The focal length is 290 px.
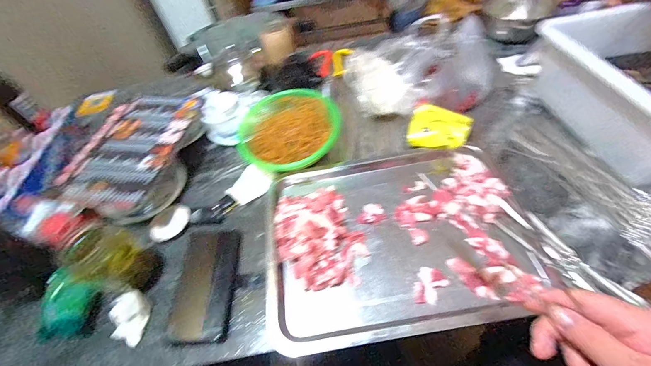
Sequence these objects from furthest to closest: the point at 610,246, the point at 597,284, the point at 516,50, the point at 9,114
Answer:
the point at 516,50 > the point at 9,114 > the point at 610,246 > the point at 597,284

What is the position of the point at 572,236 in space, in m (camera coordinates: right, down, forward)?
(0.371, 0.081, 0.431)

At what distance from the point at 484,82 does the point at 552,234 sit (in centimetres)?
34.9

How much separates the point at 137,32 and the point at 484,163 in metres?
1.799

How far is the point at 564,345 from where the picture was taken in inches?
11.03

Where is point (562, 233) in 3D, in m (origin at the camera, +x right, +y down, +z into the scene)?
(0.358, 0.077, 0.434)

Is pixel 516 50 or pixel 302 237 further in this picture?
pixel 516 50

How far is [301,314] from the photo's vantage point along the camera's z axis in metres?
0.381

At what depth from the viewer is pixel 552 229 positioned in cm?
43.7

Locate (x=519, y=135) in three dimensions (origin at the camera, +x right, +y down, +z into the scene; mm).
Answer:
(382, -93, 563)

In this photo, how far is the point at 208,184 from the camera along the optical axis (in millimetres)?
549

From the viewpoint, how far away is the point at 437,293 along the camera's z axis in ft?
1.272

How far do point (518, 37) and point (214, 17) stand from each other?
3.916ft

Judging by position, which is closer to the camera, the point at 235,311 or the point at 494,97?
the point at 235,311

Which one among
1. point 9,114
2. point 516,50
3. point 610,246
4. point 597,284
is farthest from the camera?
point 516,50

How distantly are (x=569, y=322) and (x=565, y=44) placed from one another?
1.581 feet

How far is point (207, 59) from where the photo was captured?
2.068 ft

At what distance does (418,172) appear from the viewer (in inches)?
19.98

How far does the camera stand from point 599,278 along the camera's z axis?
1.242 feet

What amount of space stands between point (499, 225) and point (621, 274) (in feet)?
0.533

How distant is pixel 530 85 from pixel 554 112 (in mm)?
85

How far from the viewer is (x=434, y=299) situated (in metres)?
0.383

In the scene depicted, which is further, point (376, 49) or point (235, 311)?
point (376, 49)
